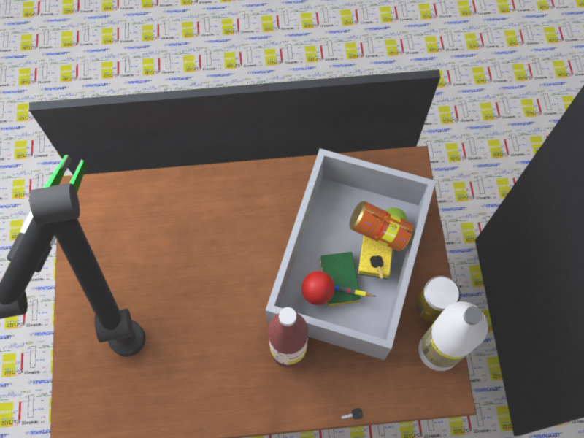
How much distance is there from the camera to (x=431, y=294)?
144.4cm

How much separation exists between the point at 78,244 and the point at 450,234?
1544 mm

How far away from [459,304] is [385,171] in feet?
1.215

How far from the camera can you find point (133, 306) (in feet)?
5.083

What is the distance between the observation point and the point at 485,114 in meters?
2.605

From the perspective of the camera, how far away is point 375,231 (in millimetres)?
1464

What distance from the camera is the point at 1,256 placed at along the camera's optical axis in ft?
7.892

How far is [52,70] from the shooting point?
267.8cm

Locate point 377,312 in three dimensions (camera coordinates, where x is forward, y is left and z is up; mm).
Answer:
(1540, -186, -203)

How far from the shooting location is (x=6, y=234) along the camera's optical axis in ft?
7.988

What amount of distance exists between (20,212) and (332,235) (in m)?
1.344

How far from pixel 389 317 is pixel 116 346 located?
57.9 cm

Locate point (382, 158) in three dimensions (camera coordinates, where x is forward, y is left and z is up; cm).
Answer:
(168.1, -21.5, 14.4)

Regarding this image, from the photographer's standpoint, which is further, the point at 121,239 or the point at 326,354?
the point at 121,239

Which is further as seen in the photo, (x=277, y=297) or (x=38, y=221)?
(x=277, y=297)

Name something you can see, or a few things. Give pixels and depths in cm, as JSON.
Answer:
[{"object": "can", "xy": [436, 297], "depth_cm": 144.2}]

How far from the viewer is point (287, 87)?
1547 mm

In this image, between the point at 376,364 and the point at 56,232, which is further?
the point at 376,364
